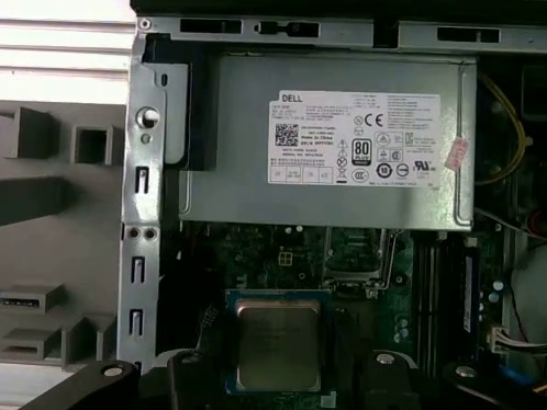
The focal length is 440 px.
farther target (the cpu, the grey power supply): The grey power supply.
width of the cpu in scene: 2.9 centimetres.
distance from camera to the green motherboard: 32.7 centimetres.
